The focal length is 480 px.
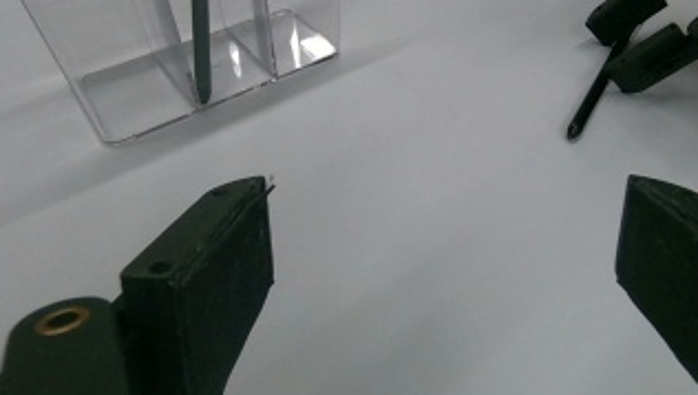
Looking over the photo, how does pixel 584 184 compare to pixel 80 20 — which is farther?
pixel 584 184

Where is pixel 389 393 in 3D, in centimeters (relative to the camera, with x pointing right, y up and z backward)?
(1.3, -6.2, -15.4)

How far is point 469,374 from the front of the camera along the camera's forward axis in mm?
157

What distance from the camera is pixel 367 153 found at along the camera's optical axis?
8.64 inches

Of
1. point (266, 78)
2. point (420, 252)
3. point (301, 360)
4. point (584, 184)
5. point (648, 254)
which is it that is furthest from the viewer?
point (266, 78)

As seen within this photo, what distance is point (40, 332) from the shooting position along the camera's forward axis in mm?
67

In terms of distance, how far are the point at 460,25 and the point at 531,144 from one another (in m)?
0.104

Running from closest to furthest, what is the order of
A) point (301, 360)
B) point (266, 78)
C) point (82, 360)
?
point (82, 360) < point (301, 360) < point (266, 78)

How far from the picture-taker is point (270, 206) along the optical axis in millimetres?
202

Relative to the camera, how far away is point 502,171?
212 millimetres

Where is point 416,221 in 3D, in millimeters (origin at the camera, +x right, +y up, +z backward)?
(28, -10, -195)

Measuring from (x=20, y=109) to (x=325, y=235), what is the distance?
162mm

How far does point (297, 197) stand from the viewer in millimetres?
204

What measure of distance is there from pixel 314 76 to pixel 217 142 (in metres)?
0.064

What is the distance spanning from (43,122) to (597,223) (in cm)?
25.2

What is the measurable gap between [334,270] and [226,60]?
0.367 feet

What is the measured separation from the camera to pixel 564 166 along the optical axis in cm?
21.3

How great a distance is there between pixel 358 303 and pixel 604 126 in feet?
0.511

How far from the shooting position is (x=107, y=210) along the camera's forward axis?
0.659 ft

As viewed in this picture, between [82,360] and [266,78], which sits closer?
[82,360]

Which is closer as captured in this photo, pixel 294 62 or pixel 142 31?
pixel 142 31

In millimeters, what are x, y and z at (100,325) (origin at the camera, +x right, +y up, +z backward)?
(-32, -17, -67)

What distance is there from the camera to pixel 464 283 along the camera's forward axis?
0.584 ft
